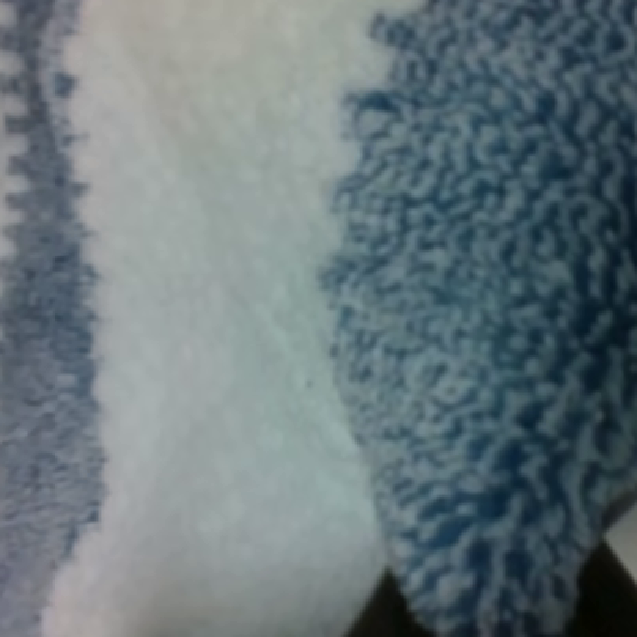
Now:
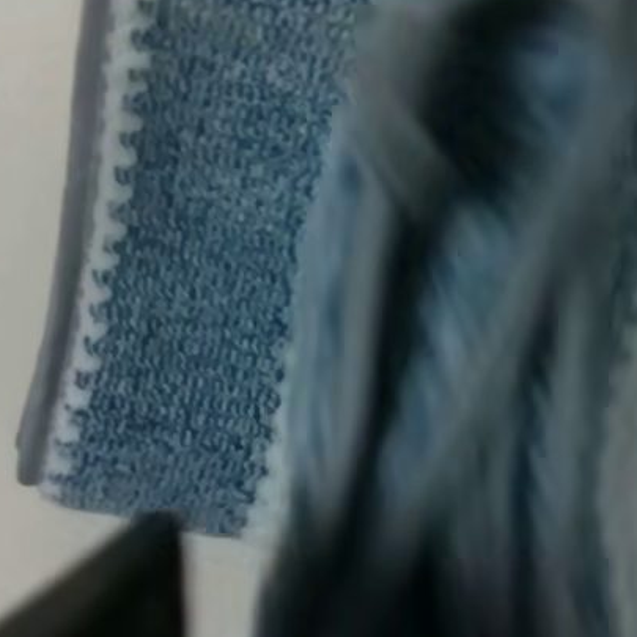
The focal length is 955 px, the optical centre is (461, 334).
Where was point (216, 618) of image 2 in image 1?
out of view
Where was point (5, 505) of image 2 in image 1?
out of view
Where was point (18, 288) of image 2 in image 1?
out of view
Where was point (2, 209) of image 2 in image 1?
out of view
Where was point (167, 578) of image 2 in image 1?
on the gripper
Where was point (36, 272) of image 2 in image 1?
out of view
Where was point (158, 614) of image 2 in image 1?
on the gripper
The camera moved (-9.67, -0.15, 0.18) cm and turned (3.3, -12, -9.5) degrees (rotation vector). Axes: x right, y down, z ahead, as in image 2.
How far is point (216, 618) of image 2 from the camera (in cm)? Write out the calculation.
In image 1: out of view, so can't triangulate
Depth by eye ≈ 28.3 cm
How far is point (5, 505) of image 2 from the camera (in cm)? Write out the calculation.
In image 1: out of view, so can't triangulate
Depth by eye ≈ 27.0 cm
